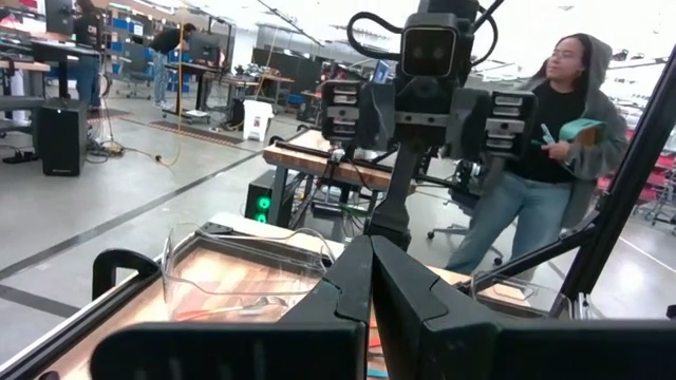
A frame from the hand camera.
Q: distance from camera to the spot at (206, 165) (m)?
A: 4.04 m.
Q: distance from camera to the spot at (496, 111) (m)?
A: 0.30 m.
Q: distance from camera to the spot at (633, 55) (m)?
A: 4.35 m.
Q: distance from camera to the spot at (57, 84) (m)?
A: 3.64 m.
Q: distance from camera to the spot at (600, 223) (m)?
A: 0.57 m.
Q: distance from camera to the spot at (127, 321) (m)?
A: 0.47 m.
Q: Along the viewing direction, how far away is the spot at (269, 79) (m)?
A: 5.36 m.
